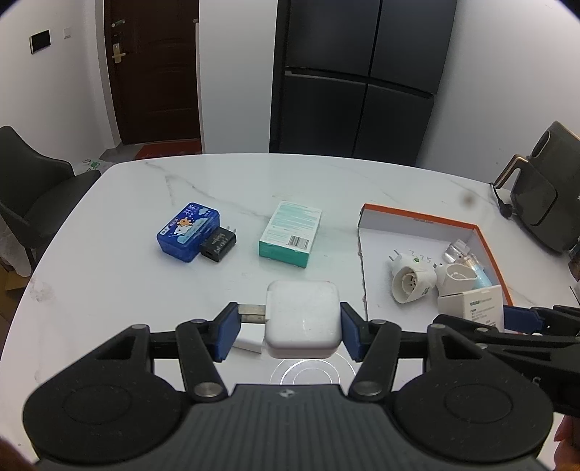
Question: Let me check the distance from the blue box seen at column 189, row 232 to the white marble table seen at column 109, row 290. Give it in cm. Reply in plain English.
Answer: Measured in 3D, the distance from the blue box seen at column 189, row 232 to the white marble table seen at column 109, row 290 is 14.6 centimeters.

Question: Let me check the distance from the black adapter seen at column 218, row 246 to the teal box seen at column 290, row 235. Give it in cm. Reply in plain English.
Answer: Measured in 3D, the distance from the black adapter seen at column 218, row 246 to the teal box seen at column 290, row 235 is 10.1 centimeters.

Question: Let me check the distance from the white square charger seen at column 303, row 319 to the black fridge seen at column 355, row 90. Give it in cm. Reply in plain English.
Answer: Measured in 3D, the distance from the white square charger seen at column 303, row 319 to the black fridge seen at column 355, row 90 is 132.3 centimeters.

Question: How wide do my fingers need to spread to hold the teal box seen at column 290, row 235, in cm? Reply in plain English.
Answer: Side to side, the width of the teal box seen at column 290, row 235 is about 7.0 centimeters.

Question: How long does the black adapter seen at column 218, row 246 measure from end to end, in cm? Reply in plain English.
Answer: The maximum extent of the black adapter seen at column 218, row 246 is roughly 5.1 centimeters.

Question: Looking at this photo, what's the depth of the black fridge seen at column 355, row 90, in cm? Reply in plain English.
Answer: Along the camera's viewing axis, the black fridge seen at column 355, row 90 is 113.3 centimeters out.

